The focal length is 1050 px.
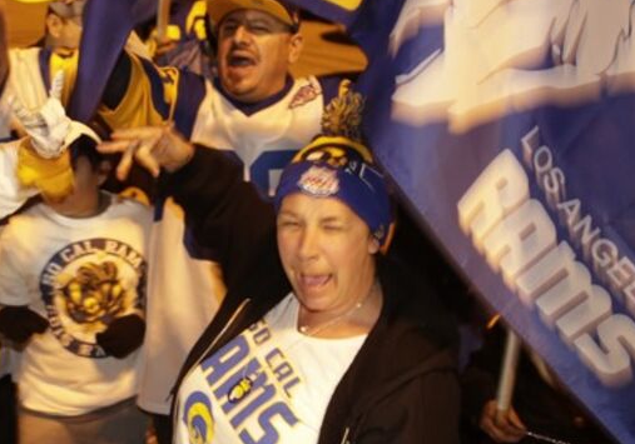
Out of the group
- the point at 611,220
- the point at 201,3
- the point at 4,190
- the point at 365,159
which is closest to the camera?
the point at 611,220

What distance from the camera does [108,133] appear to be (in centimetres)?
387

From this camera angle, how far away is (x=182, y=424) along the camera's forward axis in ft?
9.68

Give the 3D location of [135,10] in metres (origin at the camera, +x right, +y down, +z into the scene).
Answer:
(-0.58, -0.68, 3.35)

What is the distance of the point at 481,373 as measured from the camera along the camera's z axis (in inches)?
146

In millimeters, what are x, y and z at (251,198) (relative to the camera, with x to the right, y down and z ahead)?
(-215, -76, 3390)

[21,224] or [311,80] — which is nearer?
[21,224]

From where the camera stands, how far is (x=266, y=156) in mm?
4351

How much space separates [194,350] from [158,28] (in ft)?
9.49

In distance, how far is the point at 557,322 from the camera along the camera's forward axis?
8.05 ft

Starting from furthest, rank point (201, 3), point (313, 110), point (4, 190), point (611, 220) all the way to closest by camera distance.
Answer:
point (201, 3) > point (313, 110) > point (4, 190) > point (611, 220)

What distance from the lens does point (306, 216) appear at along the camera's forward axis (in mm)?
2848

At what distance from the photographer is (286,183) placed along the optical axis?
9.52ft

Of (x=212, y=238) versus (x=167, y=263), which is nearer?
(x=212, y=238)

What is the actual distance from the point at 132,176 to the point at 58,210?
0.36 m

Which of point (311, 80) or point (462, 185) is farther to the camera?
point (311, 80)

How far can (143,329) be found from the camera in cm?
398

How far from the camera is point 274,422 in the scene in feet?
9.08

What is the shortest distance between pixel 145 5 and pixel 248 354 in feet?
3.95

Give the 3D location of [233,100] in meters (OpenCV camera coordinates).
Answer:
(-0.35, -0.51, 4.42)

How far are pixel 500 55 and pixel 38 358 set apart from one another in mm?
2224

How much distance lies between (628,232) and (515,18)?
0.55 m

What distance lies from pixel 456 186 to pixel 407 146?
15cm
